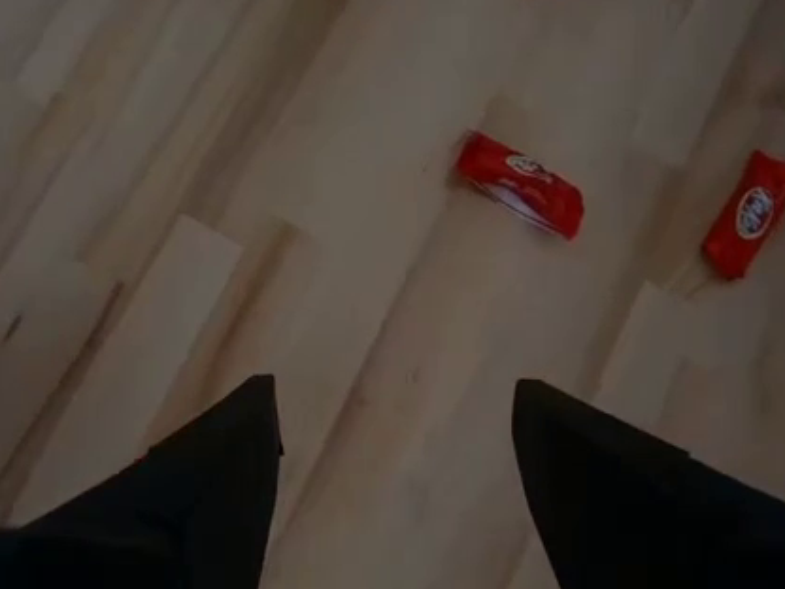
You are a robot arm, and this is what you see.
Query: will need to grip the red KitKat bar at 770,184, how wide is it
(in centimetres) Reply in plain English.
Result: Around 3.5 cm, I'd say.
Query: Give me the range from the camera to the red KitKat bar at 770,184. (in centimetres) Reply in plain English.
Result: 40.2 cm from the camera.
